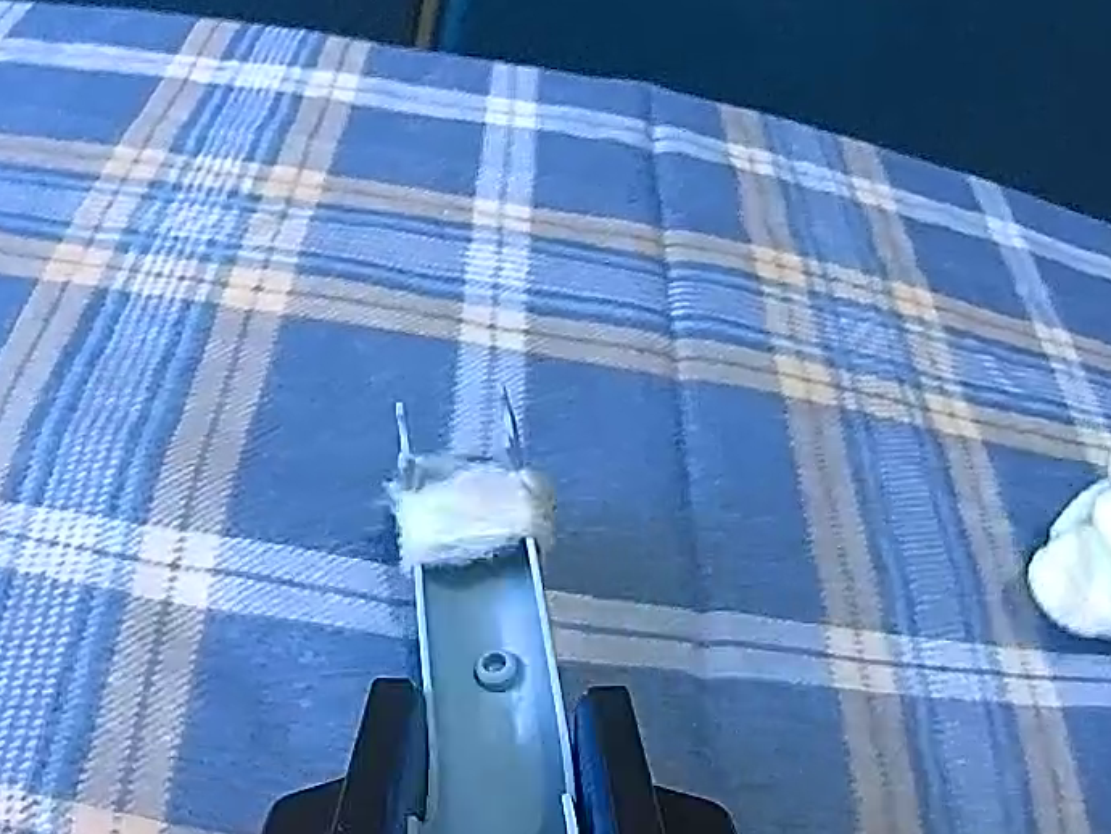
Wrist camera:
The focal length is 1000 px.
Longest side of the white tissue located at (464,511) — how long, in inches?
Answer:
0.9 inches.
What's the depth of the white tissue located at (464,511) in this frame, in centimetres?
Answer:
13.3 centimetres.
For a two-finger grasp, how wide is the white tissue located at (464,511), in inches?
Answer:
0.5 inches.
